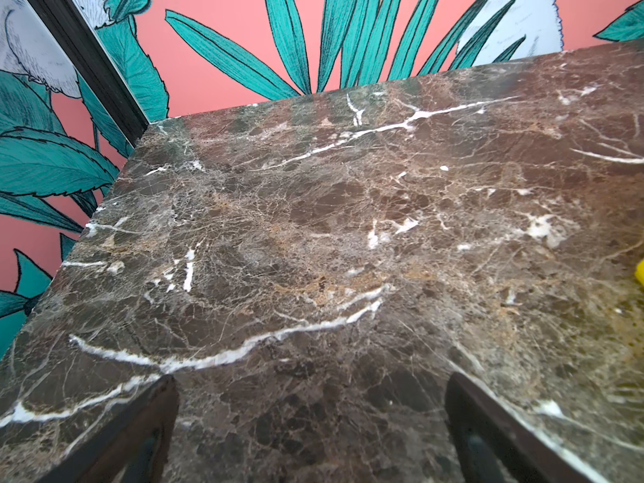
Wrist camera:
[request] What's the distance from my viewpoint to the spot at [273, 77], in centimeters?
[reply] 37.6 cm.
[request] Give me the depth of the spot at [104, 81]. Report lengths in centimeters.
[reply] 34.9 cm.
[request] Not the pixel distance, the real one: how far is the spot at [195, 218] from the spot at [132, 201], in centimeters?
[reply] 8.6 cm.
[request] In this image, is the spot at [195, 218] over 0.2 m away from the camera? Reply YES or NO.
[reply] YES.
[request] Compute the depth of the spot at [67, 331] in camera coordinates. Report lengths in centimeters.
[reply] 19.6 cm.
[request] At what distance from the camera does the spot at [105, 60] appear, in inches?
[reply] 13.4 in.
